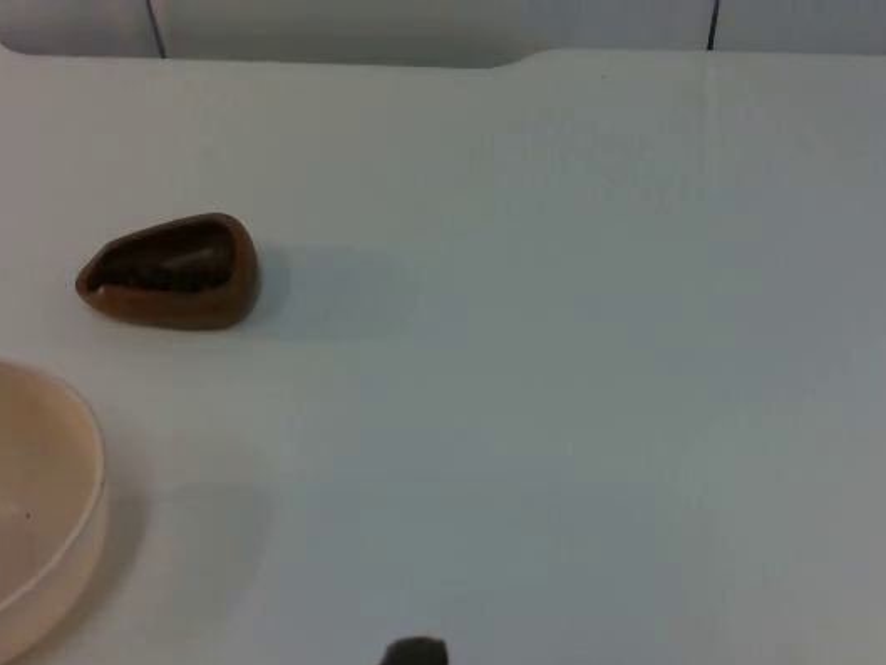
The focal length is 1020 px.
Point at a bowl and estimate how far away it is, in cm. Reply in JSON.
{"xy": [9, 521], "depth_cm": 46.9}
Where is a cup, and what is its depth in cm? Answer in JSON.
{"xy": [169, 273], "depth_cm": 55.2}
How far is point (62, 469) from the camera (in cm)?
45.6
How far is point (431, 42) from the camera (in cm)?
73.3
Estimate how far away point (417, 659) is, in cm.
11.0
